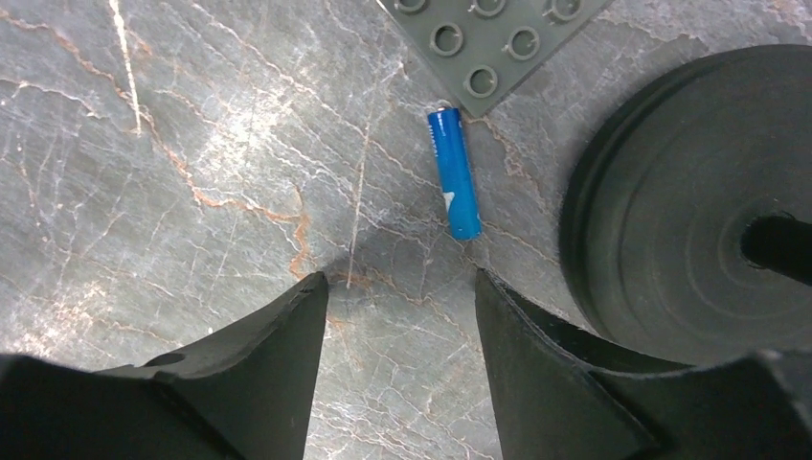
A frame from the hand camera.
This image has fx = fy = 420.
- What distance is the battery from the camera at?
a) 245 mm b) 456 mm c) 70 mm d) 131 mm
- d) 131 mm
- What would the battery measure tip to tip?
a) 44 mm b) 21 mm
- a) 44 mm
- How wide is the battery where the fingers would close on it (mm)?
- 10 mm
